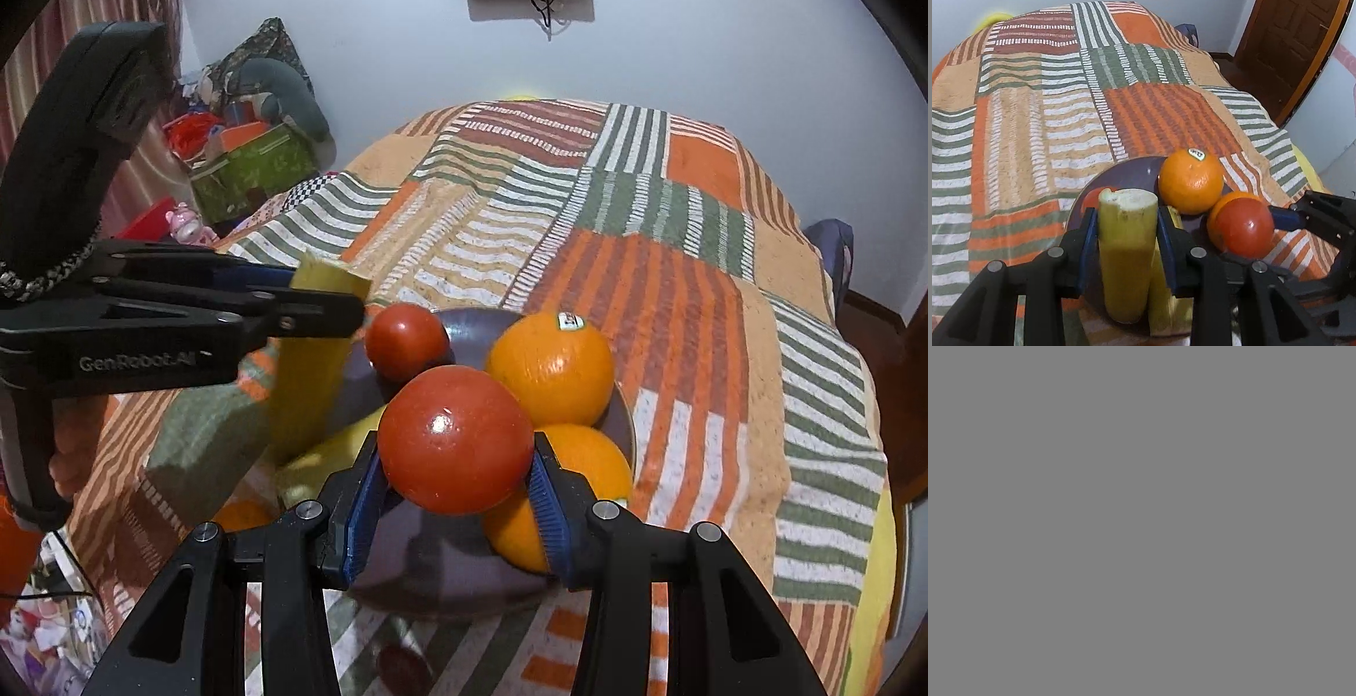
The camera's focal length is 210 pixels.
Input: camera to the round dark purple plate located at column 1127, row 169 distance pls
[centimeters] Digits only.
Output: 22.4
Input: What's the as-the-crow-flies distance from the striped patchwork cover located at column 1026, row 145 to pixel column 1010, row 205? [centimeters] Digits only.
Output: 7.4
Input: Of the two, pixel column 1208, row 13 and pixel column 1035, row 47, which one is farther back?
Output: pixel column 1208, row 13
